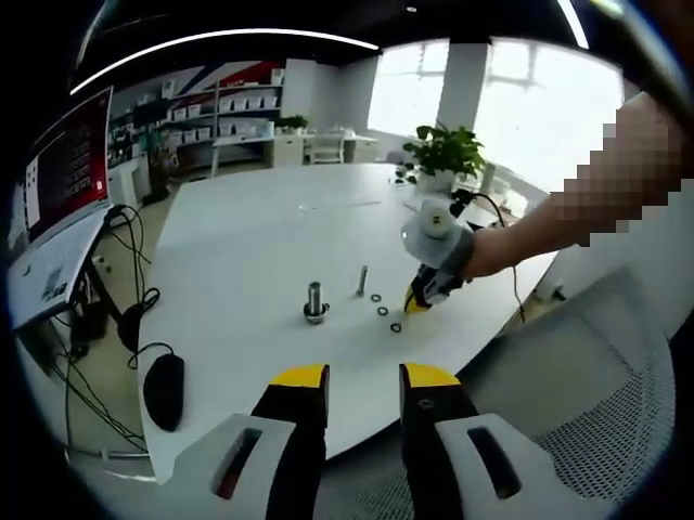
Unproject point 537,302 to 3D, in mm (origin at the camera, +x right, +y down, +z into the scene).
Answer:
(1616, 373, 1632)

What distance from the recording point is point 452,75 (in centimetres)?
235.4

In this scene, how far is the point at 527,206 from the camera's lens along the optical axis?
1.252 m

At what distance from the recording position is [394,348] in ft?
1.076

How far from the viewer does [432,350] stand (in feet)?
1.084

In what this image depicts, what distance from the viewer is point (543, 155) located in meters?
1.754

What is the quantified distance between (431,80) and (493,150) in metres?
1.902

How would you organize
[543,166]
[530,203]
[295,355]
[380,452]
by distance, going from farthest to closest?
[543,166]
[530,203]
[295,355]
[380,452]

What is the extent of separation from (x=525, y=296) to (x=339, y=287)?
1.515ft

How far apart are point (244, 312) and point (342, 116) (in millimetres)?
6413

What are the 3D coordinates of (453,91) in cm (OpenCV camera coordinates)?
(135.0, -250.5, 246.6)

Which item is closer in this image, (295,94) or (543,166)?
(543,166)

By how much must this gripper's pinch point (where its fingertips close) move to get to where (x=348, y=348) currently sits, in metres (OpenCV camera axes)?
(-0.017, 0.075, 0.195)

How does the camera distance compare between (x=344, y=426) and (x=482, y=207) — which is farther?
(x=482, y=207)

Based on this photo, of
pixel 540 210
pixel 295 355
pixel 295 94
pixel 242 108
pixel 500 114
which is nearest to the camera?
pixel 540 210

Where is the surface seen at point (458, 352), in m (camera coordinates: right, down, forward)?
(0.157, 0.147, 0.329)

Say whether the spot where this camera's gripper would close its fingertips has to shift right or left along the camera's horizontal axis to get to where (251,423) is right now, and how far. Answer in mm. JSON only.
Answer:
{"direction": "left", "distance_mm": 34}

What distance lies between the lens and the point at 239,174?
0.971 metres

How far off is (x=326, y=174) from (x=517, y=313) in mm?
979

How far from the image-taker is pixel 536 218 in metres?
0.227

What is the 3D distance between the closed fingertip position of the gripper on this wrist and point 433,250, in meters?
0.171

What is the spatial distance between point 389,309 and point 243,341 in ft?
0.817

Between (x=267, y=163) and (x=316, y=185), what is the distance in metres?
3.401

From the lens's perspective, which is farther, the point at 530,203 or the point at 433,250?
the point at 530,203

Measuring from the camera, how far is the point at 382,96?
13.142 feet

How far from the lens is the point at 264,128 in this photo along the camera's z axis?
9.727 ft

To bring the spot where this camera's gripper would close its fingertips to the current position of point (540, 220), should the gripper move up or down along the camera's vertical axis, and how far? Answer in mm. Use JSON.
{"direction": "up", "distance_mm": 104}
